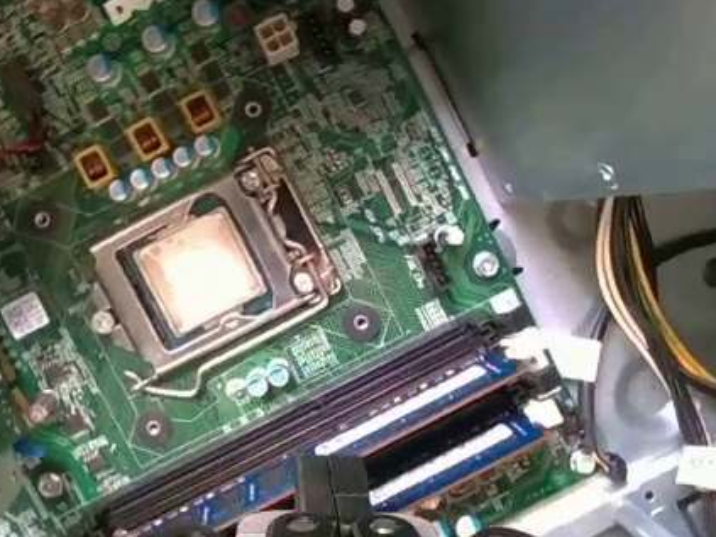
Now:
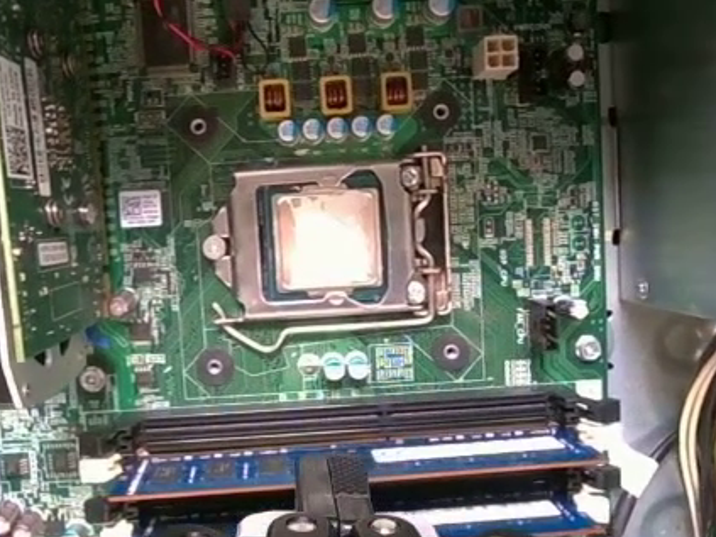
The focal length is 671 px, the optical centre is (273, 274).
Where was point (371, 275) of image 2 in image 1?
[253, 286]
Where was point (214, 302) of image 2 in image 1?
[126, 370]
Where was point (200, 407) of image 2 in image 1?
[157, 469]
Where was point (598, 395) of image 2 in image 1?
[514, 304]
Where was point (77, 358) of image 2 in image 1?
[8, 479]
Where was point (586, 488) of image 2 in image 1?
[535, 396]
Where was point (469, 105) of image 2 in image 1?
[277, 92]
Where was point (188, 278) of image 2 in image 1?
[95, 358]
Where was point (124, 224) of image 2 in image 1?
[17, 335]
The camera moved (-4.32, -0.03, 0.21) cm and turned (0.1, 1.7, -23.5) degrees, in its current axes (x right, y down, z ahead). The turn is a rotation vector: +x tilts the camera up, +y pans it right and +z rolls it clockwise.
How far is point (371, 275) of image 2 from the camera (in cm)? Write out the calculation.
In image 1: (253, 286)
Lens distortion: small
Without the rotation = (253, 286) rotated by (-0.1, -1.7, 23.5) degrees = (230, 274)
Parallax in x = 230 - 371 = -141 px
Pixels from centre = 230 - 273 = -43 px
Depth = (focal length * move right - pixels from centre * move ahead) / parallax = (671 * (-4.32) - (-43) * 0.21) / (-141) = (-2898.72 - (-9.03)) / (-141) = -2889.69 / (-141) = 20.5 cm
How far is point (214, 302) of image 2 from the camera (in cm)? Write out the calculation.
In image 1: (126, 370)
Lens distortion: small
Without the rotation = (126, 370) rotated by (-0.1, -1.7, 23.5) degrees = (79, 301)
Parallax in x = 79 - 214 = -135 px
Pixels from centre = 79 - 273 = -194 px
Depth = (focal length * move right - pixels from centre * move ahead) / parallax = (671 * (-4.32) - (-194) * 0.21) / (-135) = (-2898.72 - (-40.74)) / (-135) = -2857.98 / (-135) = 21.2 cm
